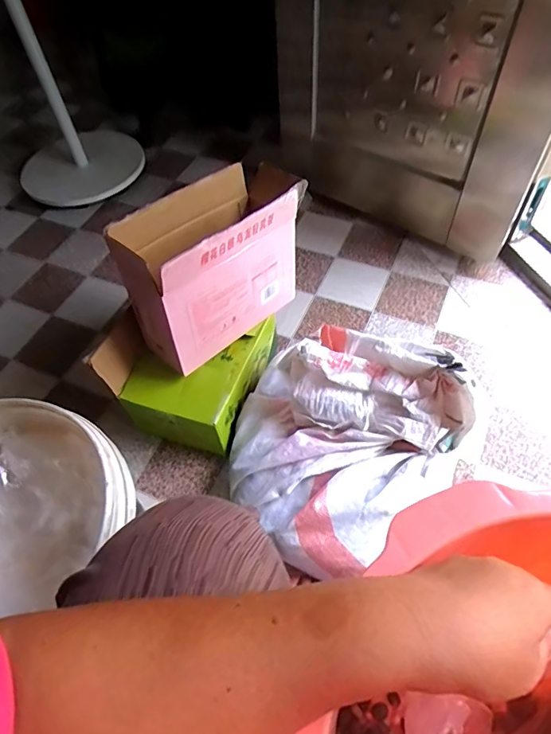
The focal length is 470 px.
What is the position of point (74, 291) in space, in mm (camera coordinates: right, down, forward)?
(-464, -174, 1076)

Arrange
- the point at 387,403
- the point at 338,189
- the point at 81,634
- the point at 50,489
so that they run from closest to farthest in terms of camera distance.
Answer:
the point at 81,634
the point at 50,489
the point at 387,403
the point at 338,189

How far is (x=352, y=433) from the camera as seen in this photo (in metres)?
0.740

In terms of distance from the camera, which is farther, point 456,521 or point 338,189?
point 338,189

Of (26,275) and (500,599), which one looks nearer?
(500,599)

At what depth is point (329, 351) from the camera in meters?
0.739

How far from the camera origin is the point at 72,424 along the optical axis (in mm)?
531

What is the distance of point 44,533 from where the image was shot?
57.2 cm

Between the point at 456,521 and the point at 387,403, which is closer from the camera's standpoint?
the point at 456,521

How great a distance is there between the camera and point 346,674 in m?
0.227

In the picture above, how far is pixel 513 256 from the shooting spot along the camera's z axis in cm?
108.3

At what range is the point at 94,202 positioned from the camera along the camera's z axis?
121.5 centimetres

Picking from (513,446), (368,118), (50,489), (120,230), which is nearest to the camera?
(50,489)

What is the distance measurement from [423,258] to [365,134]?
315 mm

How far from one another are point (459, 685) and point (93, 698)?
0.174 meters

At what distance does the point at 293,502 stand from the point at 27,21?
1.467m

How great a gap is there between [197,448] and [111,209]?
2.593ft

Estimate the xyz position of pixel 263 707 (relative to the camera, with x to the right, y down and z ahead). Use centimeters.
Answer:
(-0.6, 16.3, 22.3)

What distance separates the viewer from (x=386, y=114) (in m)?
0.974

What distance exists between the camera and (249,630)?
0.239m

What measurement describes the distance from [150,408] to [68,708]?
56.5 centimetres

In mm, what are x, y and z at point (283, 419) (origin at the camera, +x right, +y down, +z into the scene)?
(13, 92, 811)

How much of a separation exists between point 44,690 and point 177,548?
0.347 feet
